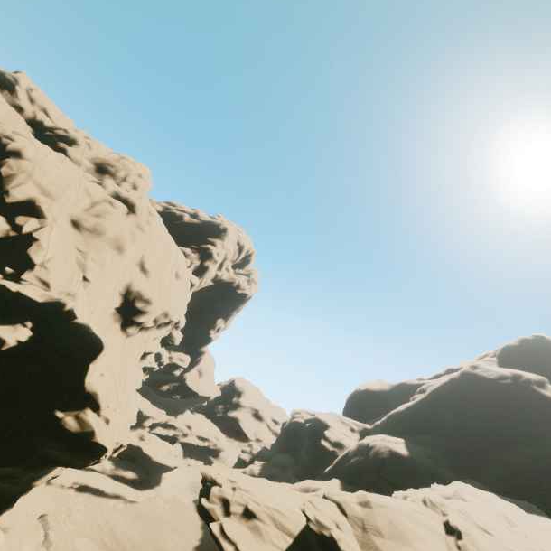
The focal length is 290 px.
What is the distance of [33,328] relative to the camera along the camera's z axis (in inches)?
555

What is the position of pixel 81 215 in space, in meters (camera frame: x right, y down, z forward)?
(-15.76, -4.86, 23.28)

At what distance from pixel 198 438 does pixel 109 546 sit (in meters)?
30.6

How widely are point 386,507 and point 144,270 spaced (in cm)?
2539

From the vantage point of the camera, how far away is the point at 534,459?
3463cm

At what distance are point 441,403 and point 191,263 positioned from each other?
46628 mm

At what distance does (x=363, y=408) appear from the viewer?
7105cm

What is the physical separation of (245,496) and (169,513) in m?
29.6

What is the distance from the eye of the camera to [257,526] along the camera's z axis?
56.0 feet

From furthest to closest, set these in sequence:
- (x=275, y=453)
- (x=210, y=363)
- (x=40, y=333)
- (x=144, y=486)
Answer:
(x=210, y=363) → (x=275, y=453) → (x=144, y=486) → (x=40, y=333)

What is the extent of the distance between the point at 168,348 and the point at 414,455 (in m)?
43.3

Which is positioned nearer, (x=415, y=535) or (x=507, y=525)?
(x=415, y=535)

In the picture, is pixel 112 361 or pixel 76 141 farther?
pixel 76 141

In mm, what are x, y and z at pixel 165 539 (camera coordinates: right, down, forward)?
(-13308, 31921, 34408)

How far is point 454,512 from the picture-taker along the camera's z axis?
17.3m

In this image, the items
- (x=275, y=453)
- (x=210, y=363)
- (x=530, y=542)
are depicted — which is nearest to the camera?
(x=530, y=542)

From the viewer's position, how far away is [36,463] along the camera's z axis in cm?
1466

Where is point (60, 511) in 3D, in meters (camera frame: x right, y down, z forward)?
(-24.33, 26.75, 32.12)

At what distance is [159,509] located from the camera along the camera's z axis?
3878 cm

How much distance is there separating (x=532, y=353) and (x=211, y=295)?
59762 millimetres

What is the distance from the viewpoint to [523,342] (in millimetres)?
53402

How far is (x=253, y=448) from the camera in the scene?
56.4 m
